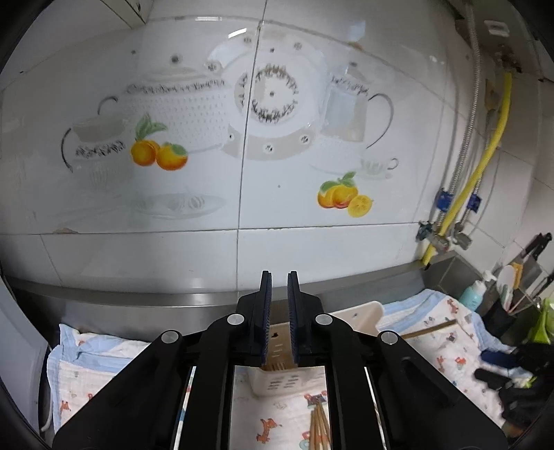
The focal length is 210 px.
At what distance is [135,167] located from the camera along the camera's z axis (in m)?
0.188

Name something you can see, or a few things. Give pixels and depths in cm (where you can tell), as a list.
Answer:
- knife rack (530, 263)
- caddy (286, 381): 21.3 cm

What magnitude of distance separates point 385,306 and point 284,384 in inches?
13.14

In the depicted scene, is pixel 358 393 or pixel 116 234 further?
pixel 116 234

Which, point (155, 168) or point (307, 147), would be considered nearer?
point (155, 168)

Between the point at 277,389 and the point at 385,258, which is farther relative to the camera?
the point at 385,258

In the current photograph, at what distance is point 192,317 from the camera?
0.919 ft

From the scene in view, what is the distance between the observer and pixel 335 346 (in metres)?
0.063

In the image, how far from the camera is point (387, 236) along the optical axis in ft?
1.189

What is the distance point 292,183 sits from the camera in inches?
10.05

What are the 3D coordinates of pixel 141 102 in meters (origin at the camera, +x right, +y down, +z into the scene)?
(-0.139, -0.122, 0.157)

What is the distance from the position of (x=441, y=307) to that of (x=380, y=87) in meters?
0.554

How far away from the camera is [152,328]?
0.888ft

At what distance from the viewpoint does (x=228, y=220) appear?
255mm

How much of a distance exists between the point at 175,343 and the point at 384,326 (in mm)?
470

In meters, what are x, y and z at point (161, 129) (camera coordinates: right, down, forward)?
(-0.120, -0.096, 0.179)

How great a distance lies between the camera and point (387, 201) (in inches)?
12.53

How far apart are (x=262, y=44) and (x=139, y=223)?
0.245 meters
